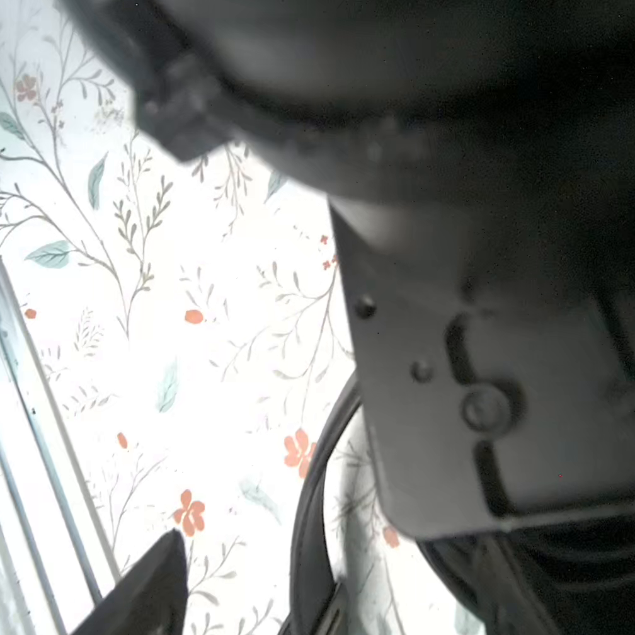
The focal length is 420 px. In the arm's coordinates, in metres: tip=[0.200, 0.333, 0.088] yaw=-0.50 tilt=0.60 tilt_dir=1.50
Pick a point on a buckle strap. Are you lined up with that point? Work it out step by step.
Buckle strap: pixel (314, 591)
Spot straight below the gripper: (394, 457)
Offset right in the picture ≈ -0.029 m
Offset up in the picture ≈ -0.045 m
Picture right, in the arm's axes = (cos(yaw), sin(yaw)) = (cos(-0.50), sin(-0.50)) = (0.878, -0.479)
Picture up, in the arm's axes = (-sin(yaw), cos(yaw)) = (0.479, 0.878)
Move = offset right * picture right + offset up * picture up = -0.029 * (0.878, -0.479) + (-0.045) * (0.479, 0.878) = (-0.047, -0.026) m
Target = tip + move = (0.200, 0.333) + (-0.047, -0.026) = (0.153, 0.307) m
Distance to move = sqrt((-0.047)^2 + (-0.026)^2) = 0.054 m
Lined up (within 0.02 m)? 0.054 >= 0.02, so no
